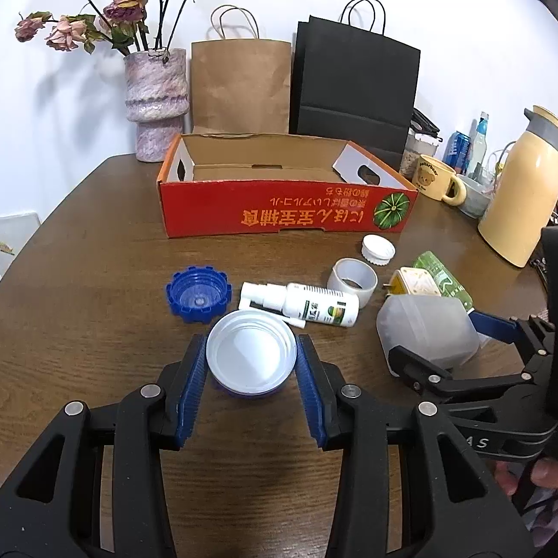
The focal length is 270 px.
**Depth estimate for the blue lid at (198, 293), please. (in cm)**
It's 22cm away.

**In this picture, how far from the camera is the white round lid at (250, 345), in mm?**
I'd estimate 113mm.

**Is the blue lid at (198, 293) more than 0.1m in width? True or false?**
False.

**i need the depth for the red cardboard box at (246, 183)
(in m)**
Approximately 0.25m.

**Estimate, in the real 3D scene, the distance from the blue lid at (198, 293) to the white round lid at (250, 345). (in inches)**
approx 4in

